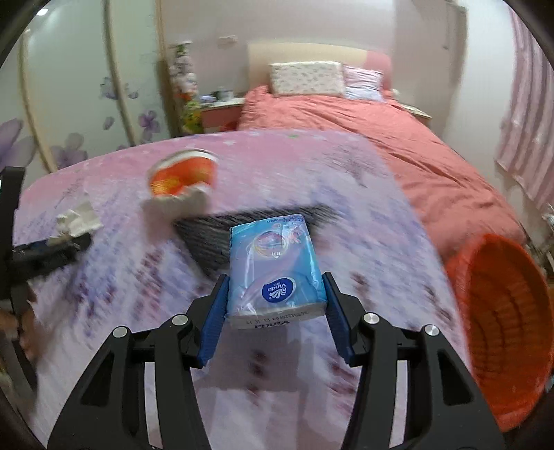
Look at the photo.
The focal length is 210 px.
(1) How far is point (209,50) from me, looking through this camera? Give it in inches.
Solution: approx. 58.7 in
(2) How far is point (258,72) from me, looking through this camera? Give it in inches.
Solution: approx. 64.5 in
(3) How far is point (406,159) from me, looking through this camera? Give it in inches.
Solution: approx. 33.6 in
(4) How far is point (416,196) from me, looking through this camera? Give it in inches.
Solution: approx. 24.6 in
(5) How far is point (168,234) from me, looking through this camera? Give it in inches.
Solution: approx. 8.0 in
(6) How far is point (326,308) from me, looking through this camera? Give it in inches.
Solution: approx. 3.8 in
